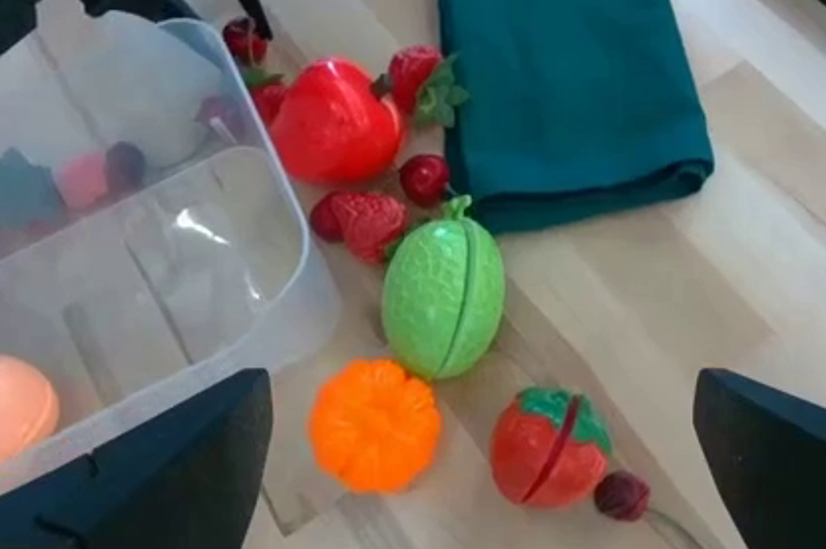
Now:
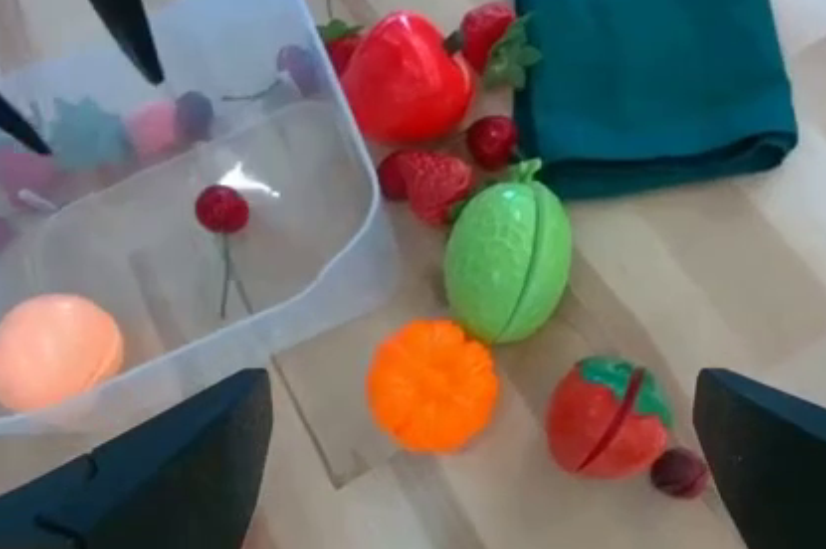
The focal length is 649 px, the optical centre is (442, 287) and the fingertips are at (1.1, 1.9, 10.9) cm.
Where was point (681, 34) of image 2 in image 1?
[600, 69]
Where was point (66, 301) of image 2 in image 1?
out of view
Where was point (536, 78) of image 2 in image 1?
[465, 116]
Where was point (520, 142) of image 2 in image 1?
[452, 178]
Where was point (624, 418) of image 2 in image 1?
[563, 447]
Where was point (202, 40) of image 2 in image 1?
[127, 92]
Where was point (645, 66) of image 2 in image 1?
[568, 101]
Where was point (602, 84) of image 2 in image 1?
[528, 120]
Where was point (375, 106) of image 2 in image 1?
[305, 151]
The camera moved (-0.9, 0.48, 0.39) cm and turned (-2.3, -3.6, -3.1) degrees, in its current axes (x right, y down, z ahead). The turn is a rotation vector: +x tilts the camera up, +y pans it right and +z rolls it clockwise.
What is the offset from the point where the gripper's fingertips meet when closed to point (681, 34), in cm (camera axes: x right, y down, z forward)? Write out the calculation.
Same point in image 1: (600, 69)
Lens distortion: small
With the camera's turn undone = (600, 69) rotated by (2.3, 3.6, 3.1) degrees = (659, 46)
Shift in x = 659 - 681 = -22 px
Pixels from centre = 659 - 442 = 217 px
Depth = (focal length * move right - pixels from centre * move ahead) / shift = (649 * (-0.9) - 217 * 0.39) / (-22) = (-584.1 - 84.63) / (-22) = -668.73 / (-22) = 30.4 cm
Right of the camera ≈ 11.3 cm
Down from the camera ≈ -12.0 cm
Offset = (right, down, depth) - fingertips = (11.3, -12.0, 30.4) - (1.1, 1.9, 10.9) = (10.2, -13.9, 19.5) cm
Between the fingers? no
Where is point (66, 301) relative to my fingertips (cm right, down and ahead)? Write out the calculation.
Same point in image 1: out of view, so can't triangulate
Depth ≈ 27.7 cm
Right of the camera ≈ -16.2 cm
Down from the camera ≈ 0.6 cm
Offset = (right, down, depth) - fingertips = (-16.2, 0.6, 27.7) - (1.1, 1.9, 10.9) = (-17.3, -1.3, 16.8) cm
Between the fingers? no
